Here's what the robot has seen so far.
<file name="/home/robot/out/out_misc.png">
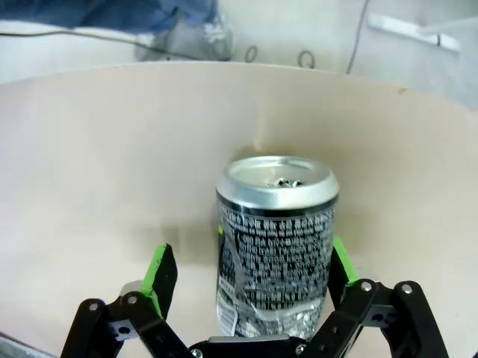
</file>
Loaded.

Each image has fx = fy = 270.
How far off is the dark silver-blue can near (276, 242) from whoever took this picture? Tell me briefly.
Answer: Close to 9.5 cm.
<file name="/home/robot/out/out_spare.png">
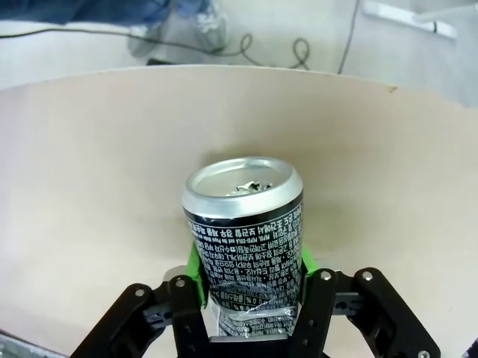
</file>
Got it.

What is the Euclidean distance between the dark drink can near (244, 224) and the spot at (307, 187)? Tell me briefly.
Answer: About 5.7 cm, straight-line.
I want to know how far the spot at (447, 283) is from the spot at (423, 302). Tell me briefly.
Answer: It's about 2.7 cm.
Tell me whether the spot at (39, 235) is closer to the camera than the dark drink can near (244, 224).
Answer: No
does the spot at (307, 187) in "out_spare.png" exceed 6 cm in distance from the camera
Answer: Yes
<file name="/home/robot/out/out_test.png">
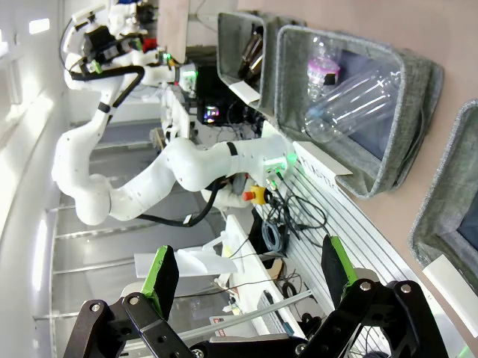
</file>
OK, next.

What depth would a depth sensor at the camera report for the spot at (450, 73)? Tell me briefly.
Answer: 27.9 cm.
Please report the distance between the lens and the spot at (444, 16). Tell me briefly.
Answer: It's 25.7 cm away.
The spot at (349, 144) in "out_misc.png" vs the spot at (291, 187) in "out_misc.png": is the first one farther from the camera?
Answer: Yes
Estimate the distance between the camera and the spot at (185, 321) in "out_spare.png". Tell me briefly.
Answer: It's 8.3 cm away.
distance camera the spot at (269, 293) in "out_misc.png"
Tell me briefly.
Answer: The spot at (269, 293) in "out_misc.png" sits about 10.0 cm away.
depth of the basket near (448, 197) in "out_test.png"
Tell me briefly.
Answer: Depth: 29.4 cm.
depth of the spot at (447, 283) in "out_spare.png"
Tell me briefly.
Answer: Roughly 17.3 cm.
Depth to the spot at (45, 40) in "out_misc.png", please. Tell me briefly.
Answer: 79.7 cm from the camera.
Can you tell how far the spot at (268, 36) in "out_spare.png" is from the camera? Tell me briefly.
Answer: It's roughly 87.6 cm from the lens.
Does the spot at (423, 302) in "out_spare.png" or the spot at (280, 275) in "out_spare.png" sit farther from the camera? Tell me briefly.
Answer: The spot at (423, 302) in "out_spare.png" is further away.
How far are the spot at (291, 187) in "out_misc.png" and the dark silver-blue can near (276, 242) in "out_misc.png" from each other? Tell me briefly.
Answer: The distance is about 2.0 cm.
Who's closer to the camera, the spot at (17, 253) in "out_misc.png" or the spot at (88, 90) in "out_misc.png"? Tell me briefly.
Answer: The spot at (88, 90) in "out_misc.png", by the look of it.
